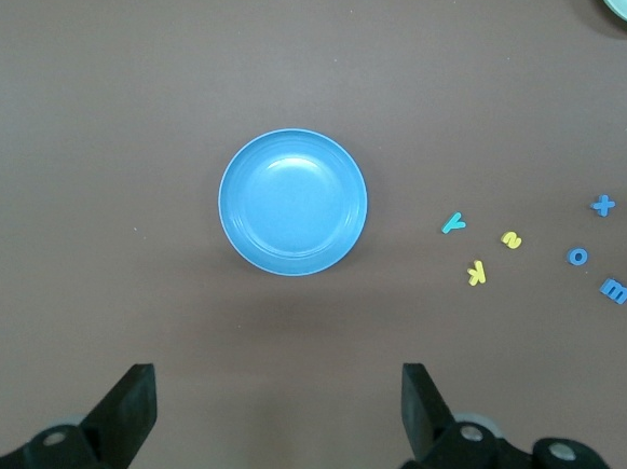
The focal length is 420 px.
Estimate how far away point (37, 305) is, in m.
0.603
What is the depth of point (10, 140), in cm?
57.0
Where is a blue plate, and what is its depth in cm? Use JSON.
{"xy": [292, 202], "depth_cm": 57.5}
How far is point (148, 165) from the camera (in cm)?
57.5
